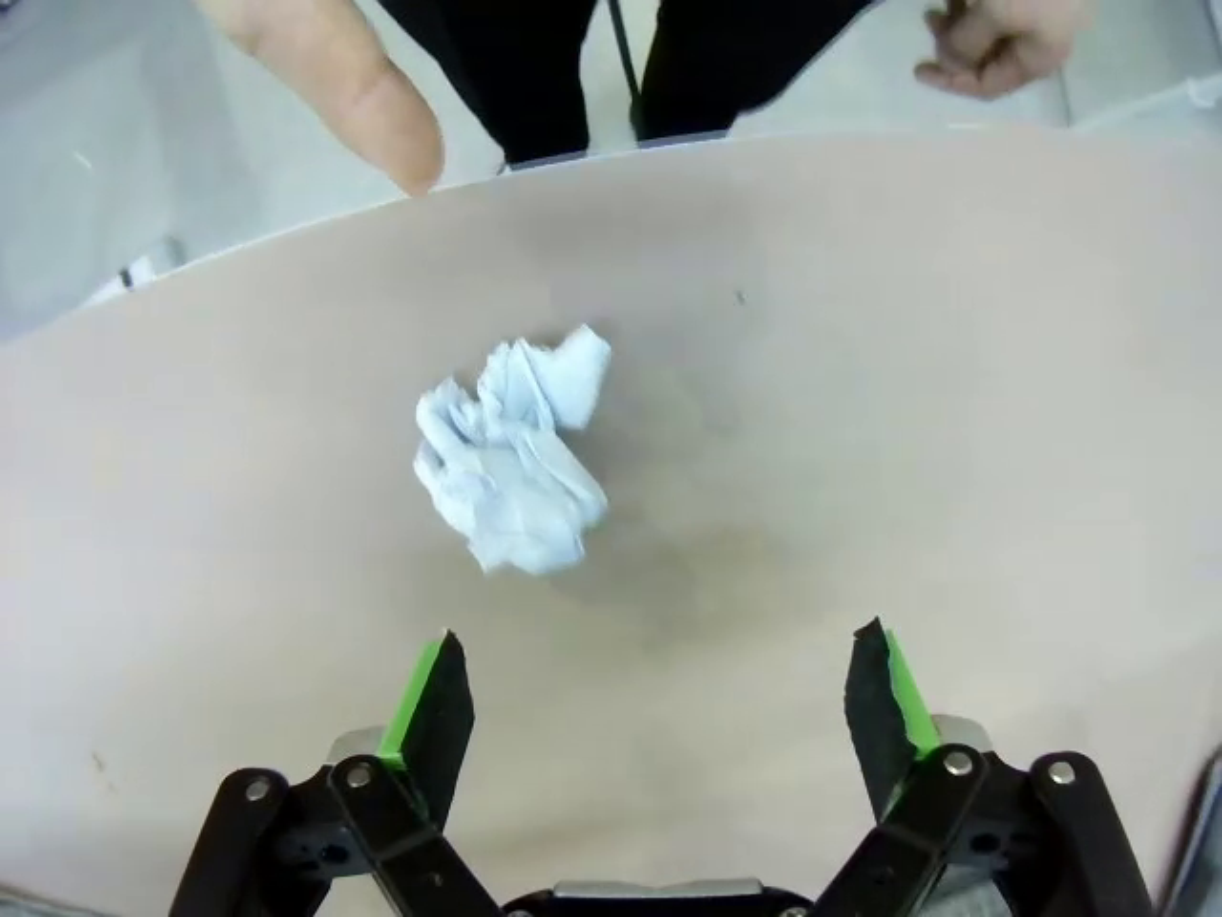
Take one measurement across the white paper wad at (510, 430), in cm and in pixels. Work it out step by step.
Real size ≈ 5.7 cm
Edges: (509, 566), (512, 342)
Size in the image = √((512 - 509)² + (566 - 342)²) = 224 px
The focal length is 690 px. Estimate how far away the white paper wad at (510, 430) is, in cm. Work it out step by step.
Depth = focal length × real size / size in the image = 690 × 5.7 / 224 = 17.6 cm
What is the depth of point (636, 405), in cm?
19.4
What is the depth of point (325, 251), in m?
0.183
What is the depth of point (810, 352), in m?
0.193
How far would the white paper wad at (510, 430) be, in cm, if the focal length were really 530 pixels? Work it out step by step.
Depth = focal length × real size / size in the image = 530 × 5.7 / 224 = 13.5 cm
